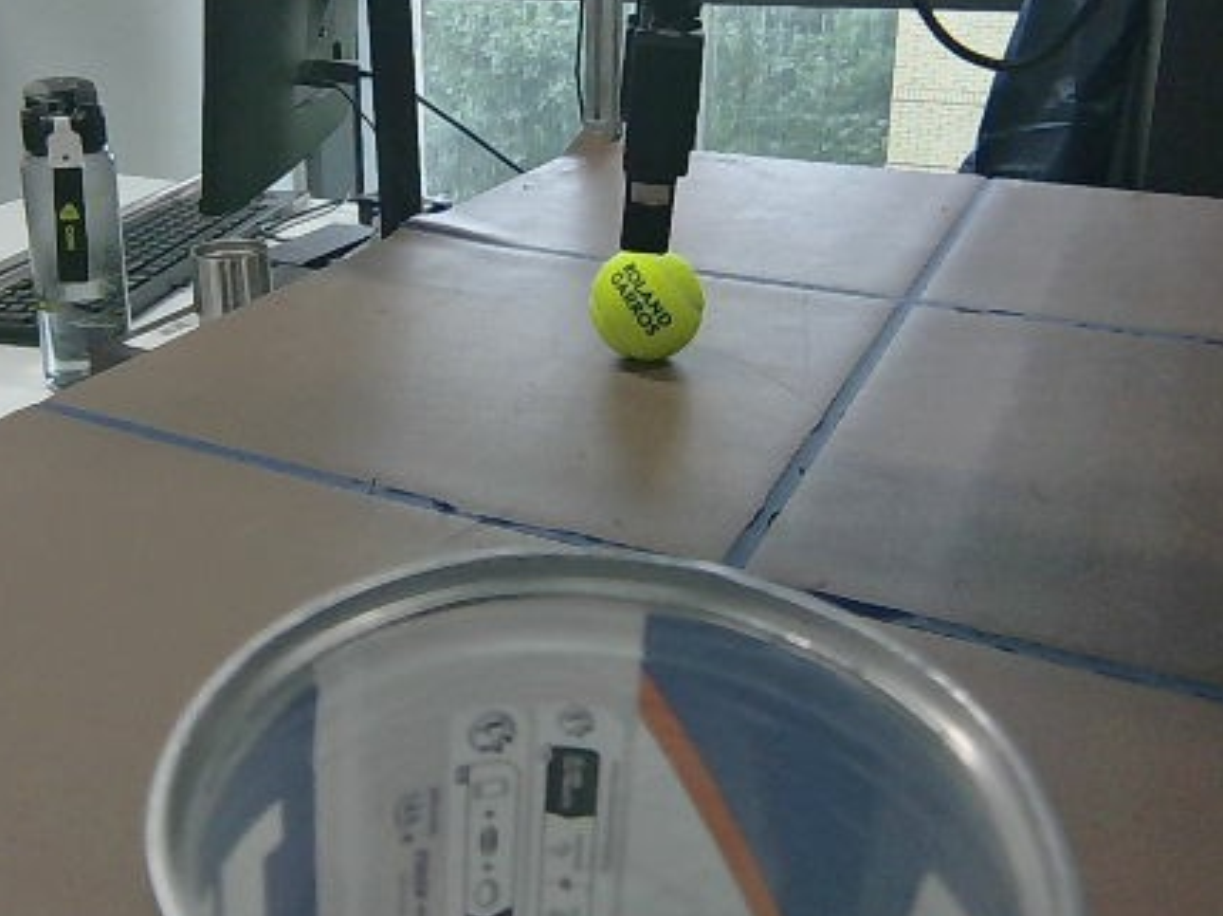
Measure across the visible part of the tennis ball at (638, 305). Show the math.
Real size ~ 6.6 cm
Edge pixels: (590, 305), (703, 305)
Apparent size = 703 - 590 = 113 px
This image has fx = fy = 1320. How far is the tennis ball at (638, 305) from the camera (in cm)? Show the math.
Depth = focal length * real size / apparent size = 1320 * 6.6 / 113 = 77.1 cm
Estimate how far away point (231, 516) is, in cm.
61.0
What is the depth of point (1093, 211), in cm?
111.0
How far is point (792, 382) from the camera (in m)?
0.758
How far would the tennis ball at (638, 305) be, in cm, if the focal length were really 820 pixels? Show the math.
Depth = focal length * real size / apparent size = 820 * 6.6 / 113 = 47.9 cm
